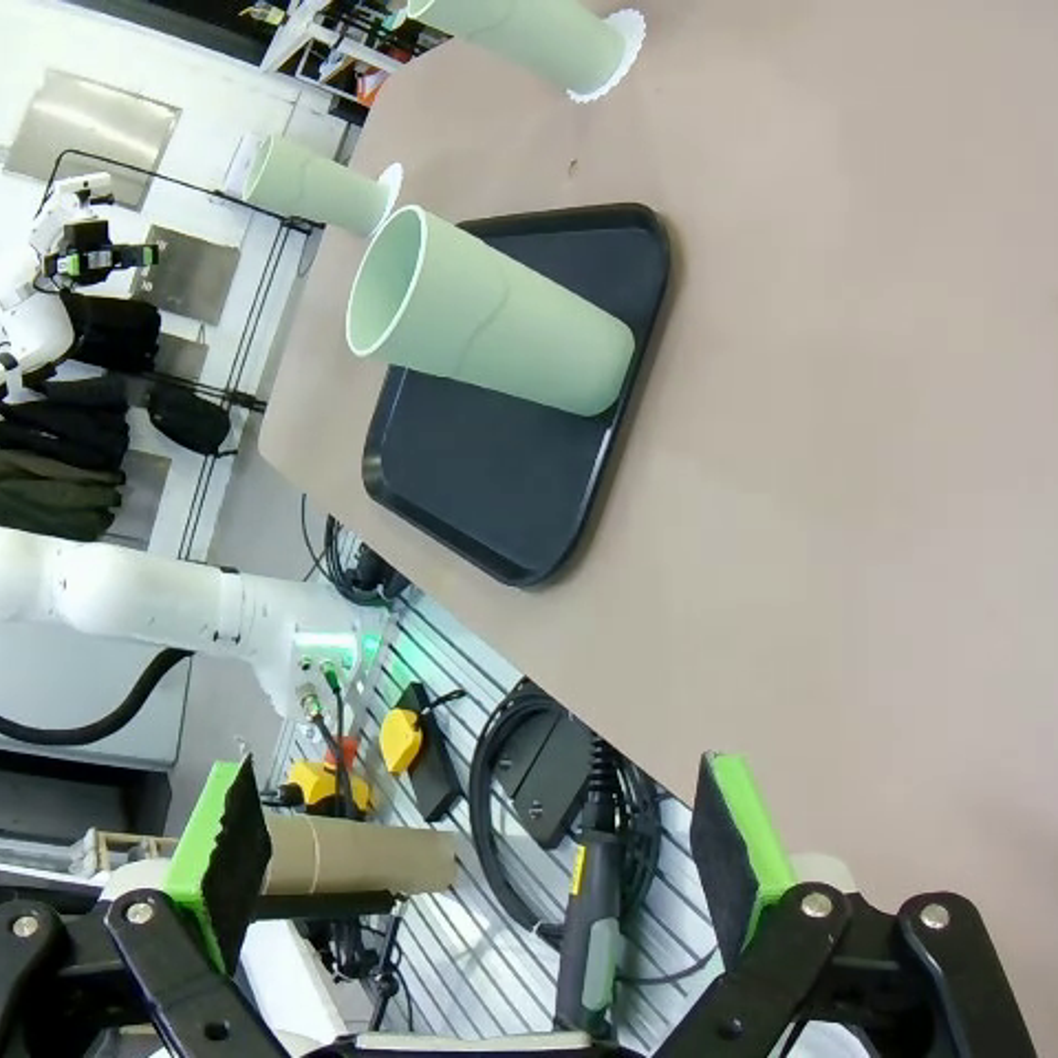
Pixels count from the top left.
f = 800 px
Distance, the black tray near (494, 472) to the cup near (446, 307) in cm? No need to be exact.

around 20 cm

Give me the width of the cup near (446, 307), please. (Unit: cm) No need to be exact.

around 7 cm

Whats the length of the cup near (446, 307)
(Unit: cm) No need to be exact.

around 17 cm

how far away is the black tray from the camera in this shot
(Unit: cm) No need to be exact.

around 58 cm

